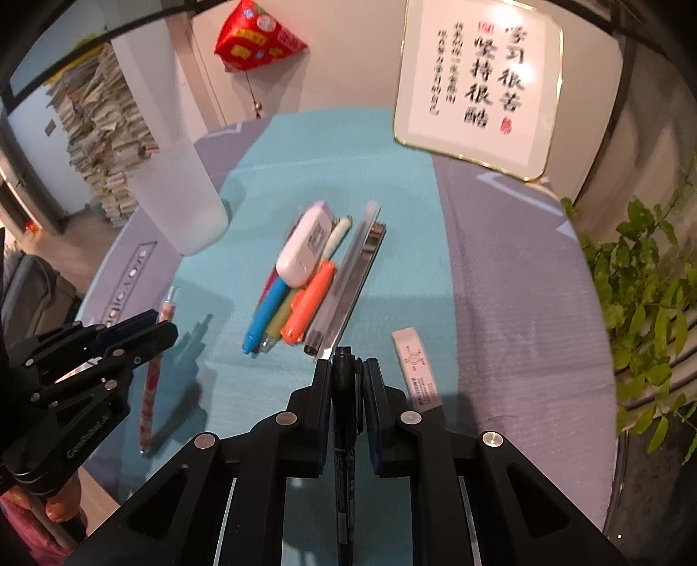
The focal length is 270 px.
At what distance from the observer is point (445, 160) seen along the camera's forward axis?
0.873 ft

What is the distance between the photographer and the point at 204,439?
6.5 centimetres

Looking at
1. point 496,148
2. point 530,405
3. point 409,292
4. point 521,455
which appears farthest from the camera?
point 496,148

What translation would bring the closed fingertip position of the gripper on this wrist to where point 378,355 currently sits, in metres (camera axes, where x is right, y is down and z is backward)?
(0.019, 0.000, -0.037)

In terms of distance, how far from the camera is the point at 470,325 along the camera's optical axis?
16.8 cm

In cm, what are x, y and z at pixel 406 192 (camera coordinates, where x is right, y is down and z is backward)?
(5.8, -10.1, -24.1)

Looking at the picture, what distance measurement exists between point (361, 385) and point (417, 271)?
0.356 ft

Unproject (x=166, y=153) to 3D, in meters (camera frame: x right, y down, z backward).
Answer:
(-0.154, -0.123, -0.167)

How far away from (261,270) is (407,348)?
0.132 meters

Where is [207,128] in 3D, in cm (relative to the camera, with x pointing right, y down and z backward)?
(-38.2, -46.6, -55.7)

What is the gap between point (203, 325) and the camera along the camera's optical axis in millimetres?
192

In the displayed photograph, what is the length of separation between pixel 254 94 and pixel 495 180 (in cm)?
62.5

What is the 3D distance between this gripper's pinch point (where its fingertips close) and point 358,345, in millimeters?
43

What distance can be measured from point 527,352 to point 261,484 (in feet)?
0.579

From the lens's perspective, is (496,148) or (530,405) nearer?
(530,405)

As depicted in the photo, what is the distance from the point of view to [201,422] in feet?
0.498

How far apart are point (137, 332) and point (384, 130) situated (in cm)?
36.1

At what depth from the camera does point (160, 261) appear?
0.238 m

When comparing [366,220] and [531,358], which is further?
[366,220]

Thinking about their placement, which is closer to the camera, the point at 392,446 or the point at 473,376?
the point at 392,446

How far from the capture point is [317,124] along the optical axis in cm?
34.7

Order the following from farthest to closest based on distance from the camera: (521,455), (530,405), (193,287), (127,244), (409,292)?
(127,244), (193,287), (409,292), (530,405), (521,455)

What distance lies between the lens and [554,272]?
179 millimetres

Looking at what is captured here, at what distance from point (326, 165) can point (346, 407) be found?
263mm

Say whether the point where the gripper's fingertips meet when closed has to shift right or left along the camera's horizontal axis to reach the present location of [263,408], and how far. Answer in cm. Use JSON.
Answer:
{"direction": "left", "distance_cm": 5.4}

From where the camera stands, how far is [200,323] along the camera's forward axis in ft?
0.633

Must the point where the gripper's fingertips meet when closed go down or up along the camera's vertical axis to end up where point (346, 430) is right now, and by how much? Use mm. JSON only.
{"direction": "down", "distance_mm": 20}
